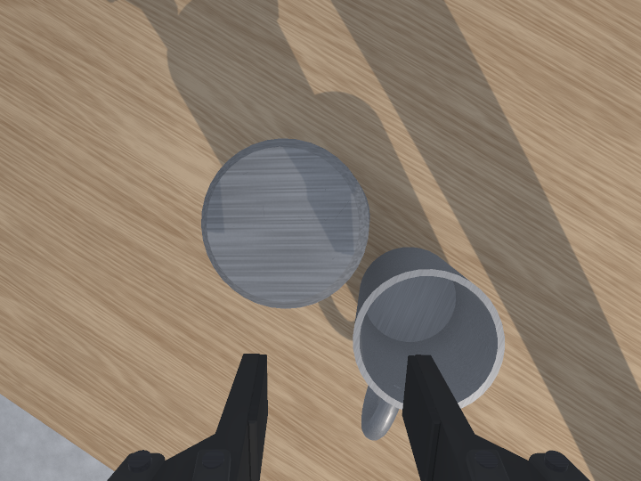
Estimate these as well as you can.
Can you tell how far the can @ 285,223 is from the camera?
A: 48 centimeters
B: 30 centimeters
C: 19 centimeters
Answer: C
How far away does the mug @ 421,330 sit from the point where this was shot?
A: 19 centimeters
B: 12 centimeters
C: 29 centimeters
D: 45 centimeters
Answer: C
Report the depth value at the spot at pixel 311,108.
A: 21 centimeters
B: 29 centimeters
Answer: B
please estimate depth for the spot at pixel 157,419
A: 15 centimeters
B: 7 centimeters
C: 32 centimeters
Answer: C
Please determine how far apart the spot at pixel 157,419 and the can @ 285,223 are.
A: 22 centimeters
B: 10 centimeters
Answer: A
